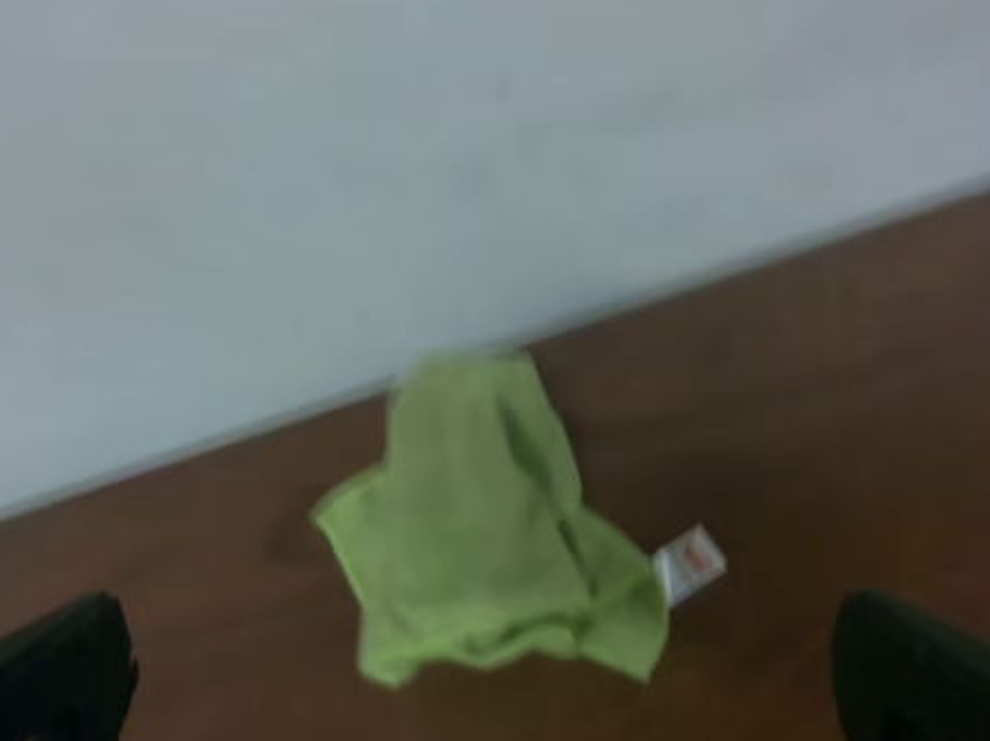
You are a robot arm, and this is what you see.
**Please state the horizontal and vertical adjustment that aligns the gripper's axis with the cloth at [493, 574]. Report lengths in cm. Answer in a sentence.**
To center the cloth at [493, 574] on the tool axis, the gripper moves 0.9 centimetres to the right and 14.0 centimetres down.

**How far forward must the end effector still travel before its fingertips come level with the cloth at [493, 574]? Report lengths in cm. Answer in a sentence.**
To be level with the cloth, the gripper must still advance 18.4 centimetres.

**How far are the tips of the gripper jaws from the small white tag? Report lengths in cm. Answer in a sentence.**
From the end effector fingertips to the small white tag it is 26.7 centimetres.

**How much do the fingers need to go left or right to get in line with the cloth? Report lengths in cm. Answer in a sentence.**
The arm's lateral step to align the jaws with the cloth is 0.9 centimetres to the right.

